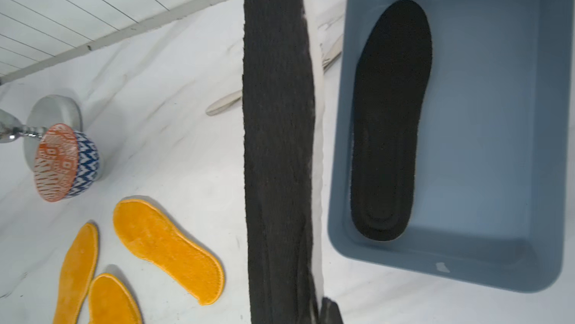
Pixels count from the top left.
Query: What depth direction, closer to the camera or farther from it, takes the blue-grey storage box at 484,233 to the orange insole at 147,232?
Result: Farther.
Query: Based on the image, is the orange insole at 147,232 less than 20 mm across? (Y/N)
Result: N.
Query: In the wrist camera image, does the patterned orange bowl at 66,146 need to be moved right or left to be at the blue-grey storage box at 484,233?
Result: Right.
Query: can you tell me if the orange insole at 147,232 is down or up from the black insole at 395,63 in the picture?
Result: Down.
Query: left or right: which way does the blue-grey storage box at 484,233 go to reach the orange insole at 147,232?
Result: Left.
